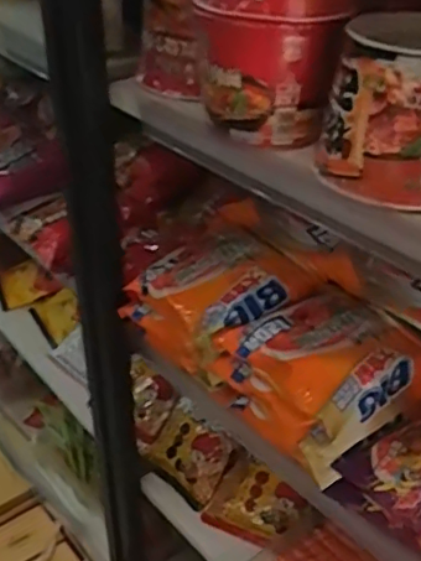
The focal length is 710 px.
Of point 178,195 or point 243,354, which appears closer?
point 243,354

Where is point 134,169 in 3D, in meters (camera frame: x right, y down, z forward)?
(-0.110, -0.161, 1.043)

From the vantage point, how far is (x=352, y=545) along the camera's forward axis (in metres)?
0.863

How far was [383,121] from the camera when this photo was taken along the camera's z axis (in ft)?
1.643

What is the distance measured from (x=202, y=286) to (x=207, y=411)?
1.168 ft

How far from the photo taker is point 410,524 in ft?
1.926

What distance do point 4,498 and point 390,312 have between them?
1.200 meters

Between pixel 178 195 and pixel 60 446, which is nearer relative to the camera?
pixel 178 195

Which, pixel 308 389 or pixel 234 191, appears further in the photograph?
pixel 234 191

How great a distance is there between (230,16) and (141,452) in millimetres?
737

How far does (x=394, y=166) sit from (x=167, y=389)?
69.3 cm

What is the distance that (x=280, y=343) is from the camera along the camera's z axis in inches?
26.65

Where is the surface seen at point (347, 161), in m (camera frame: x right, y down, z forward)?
(0.101, -0.088, 0.528)

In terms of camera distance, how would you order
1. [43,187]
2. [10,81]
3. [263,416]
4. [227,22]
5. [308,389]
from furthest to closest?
[10,81] > [43,187] > [263,416] > [308,389] > [227,22]

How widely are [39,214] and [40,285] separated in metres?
0.486

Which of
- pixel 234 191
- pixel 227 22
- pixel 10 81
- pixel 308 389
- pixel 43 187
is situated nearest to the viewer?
pixel 227 22

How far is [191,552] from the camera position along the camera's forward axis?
3.876 feet

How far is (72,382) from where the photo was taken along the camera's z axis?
1249 mm

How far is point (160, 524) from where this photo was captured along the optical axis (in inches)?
45.65

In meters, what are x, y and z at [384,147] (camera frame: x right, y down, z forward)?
(0.123, -0.094, 0.506)

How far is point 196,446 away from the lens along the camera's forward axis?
105.1 centimetres

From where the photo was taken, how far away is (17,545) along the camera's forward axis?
1499mm
